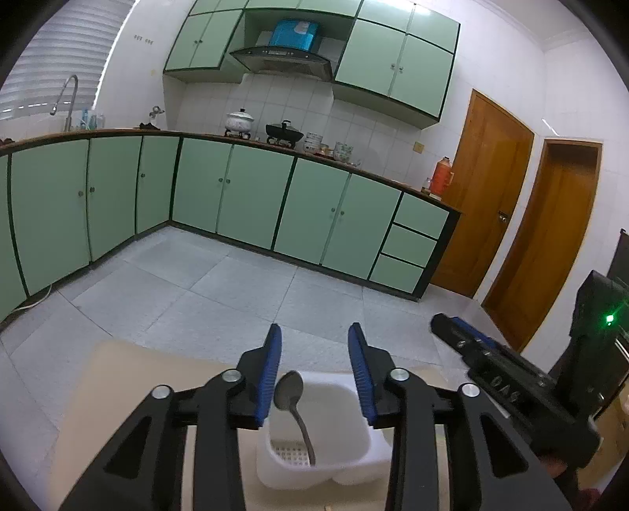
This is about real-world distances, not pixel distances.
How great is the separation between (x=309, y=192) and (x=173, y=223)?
1.173 m

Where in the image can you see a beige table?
(98, 378)

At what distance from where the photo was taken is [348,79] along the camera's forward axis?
1.254 m

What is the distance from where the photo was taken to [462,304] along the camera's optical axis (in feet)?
6.711

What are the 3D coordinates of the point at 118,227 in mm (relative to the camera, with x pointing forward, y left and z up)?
(1118, 1221, 250)

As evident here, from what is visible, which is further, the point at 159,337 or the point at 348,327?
the point at 348,327

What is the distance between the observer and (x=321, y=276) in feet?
5.620

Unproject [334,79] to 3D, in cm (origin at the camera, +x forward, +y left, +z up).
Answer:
(126.5, -13.5, 127.2)

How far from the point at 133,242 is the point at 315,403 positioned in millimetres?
1757

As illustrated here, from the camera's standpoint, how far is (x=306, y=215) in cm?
159.5

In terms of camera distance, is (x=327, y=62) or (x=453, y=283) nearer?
(x=327, y=62)

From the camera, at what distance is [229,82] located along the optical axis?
1669 mm

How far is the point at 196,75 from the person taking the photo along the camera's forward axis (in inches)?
56.92

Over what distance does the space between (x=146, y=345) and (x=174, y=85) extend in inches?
90.08

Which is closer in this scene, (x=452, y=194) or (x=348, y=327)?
(x=348, y=327)

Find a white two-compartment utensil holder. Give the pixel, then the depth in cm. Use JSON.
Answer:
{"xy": [356, 467], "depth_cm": 11.2}

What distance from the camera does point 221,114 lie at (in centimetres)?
181.1

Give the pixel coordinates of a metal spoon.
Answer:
(291,407)

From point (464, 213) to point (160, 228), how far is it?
2679mm

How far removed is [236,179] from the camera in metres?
1.544
